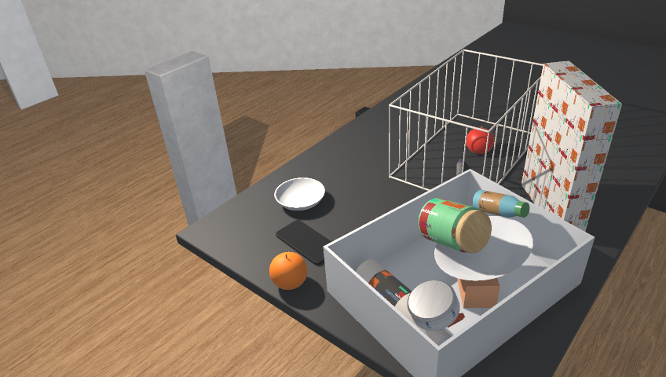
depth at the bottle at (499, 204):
1.03 metres.
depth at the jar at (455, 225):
0.94 metres.
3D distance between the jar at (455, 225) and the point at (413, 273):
0.18 metres.
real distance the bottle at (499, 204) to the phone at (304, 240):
0.42 metres.
